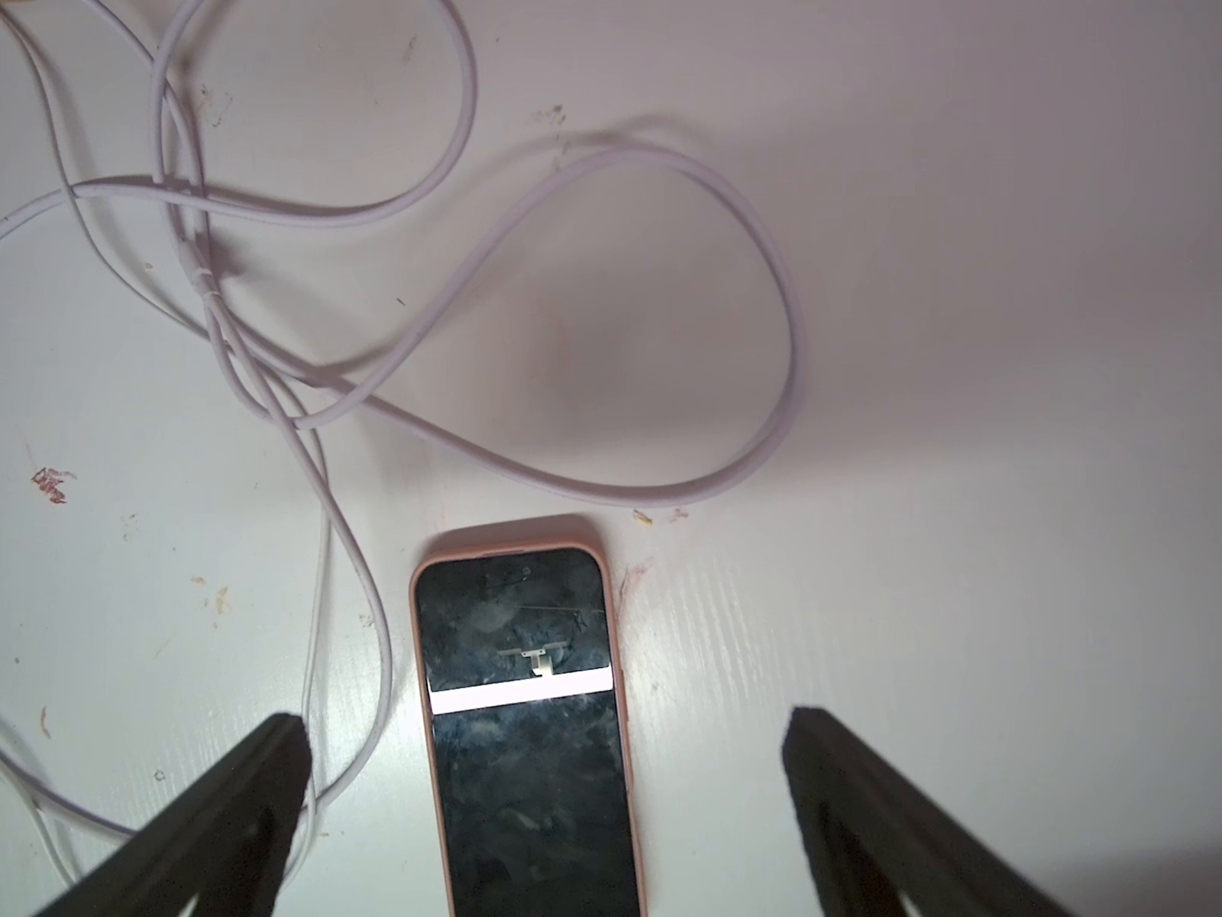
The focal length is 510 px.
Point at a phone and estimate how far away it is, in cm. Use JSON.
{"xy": [510, 609], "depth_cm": 19.0}
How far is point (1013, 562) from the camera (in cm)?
18.6
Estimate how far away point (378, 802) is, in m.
0.205
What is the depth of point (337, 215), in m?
0.194
